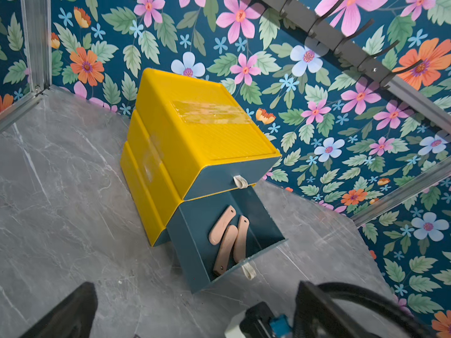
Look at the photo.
<question>Would the drawer at pixel (193, 245) remain out ahead of the end effector after it moves 70 millimetres forward?</question>
<answer>Yes</answer>
<question>How far do the fingertips need to slide left or right to match up with the drawer at pixel (193, 245) (millimeters)? Use a full sentence.</question>
<answer>To line the gripper up with the drawer at pixel (193, 245), it needs to move 11 millimetres left.</answer>
